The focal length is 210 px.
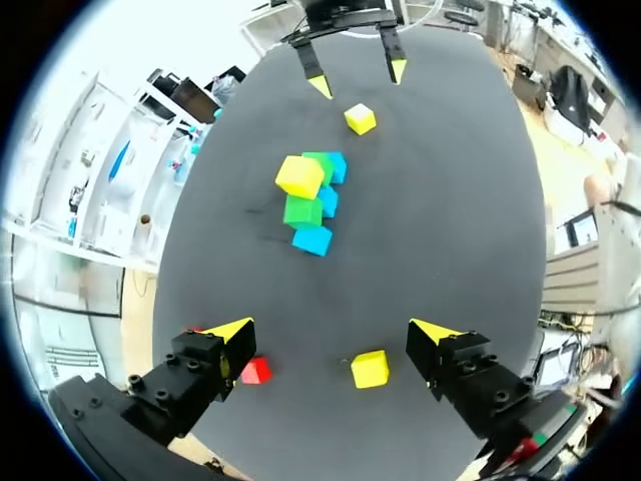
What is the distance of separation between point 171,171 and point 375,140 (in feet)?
5.932

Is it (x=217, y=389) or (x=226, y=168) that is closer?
(x=217, y=389)

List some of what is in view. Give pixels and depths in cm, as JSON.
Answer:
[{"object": "red cube", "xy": [255, 371], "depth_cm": 21.7}]

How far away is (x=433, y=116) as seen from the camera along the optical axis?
0.245 metres

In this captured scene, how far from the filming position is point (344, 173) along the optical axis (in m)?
0.264

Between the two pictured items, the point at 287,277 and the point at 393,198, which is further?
the point at 287,277

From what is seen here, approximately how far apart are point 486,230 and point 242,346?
0.258m

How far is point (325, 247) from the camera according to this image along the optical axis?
0.244 meters

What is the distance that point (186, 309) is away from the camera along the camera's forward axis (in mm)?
313

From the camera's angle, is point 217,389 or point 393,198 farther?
point 393,198

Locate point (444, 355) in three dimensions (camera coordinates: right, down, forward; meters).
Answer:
(0.045, 0.043, 0.066)

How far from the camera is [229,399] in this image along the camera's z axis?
9.77 inches

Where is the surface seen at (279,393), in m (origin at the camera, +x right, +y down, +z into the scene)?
(-0.068, 0.202, 0.229)

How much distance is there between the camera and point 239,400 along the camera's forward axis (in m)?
0.243

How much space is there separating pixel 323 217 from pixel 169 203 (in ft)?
5.487

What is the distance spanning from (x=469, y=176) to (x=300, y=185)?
0.207 metres

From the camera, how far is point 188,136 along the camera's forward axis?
4.037 ft

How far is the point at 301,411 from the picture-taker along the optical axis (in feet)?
0.704
